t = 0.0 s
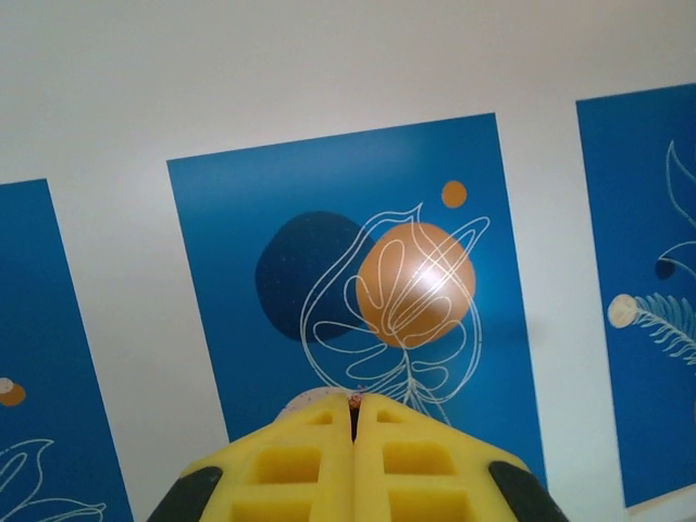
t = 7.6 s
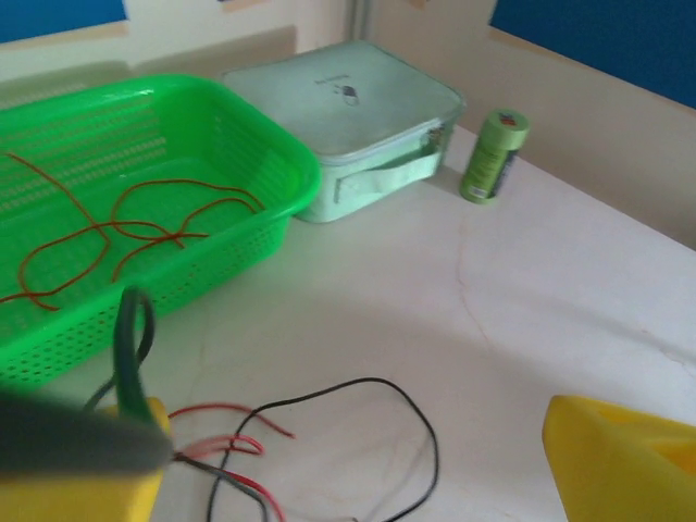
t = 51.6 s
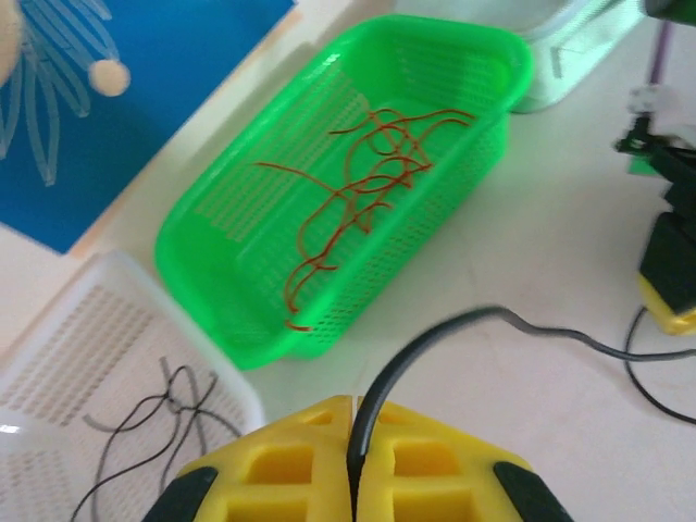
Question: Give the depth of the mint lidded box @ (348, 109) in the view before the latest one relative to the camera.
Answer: 49.4 centimetres

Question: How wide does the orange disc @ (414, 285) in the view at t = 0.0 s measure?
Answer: 15.3 centimetres

